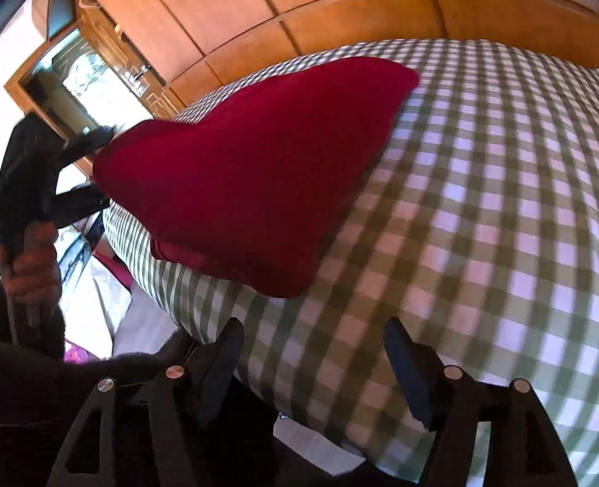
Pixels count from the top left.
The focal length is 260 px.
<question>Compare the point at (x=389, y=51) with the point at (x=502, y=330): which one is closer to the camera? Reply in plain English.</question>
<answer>Looks like the point at (x=502, y=330).</answer>
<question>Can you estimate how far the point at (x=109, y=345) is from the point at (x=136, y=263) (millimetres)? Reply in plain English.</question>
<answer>roughly 1485 mm</answer>
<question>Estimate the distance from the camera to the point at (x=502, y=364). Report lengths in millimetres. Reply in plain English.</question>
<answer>It's 96 mm away.</answer>
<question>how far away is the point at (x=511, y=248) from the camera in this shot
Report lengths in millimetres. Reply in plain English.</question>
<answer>It's 125 mm away.</answer>
